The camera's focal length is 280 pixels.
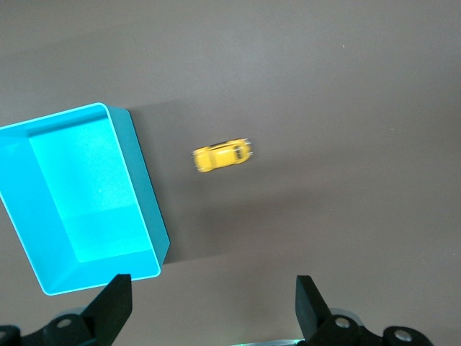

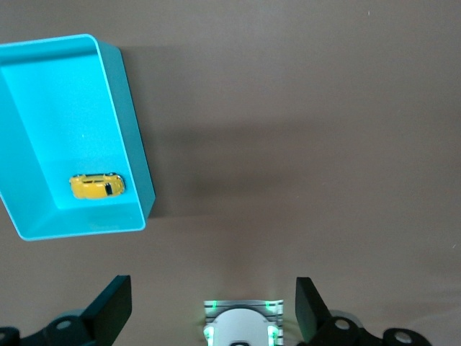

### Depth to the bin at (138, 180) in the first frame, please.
51.3 cm.

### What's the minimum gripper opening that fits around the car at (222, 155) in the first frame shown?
4.6 cm.

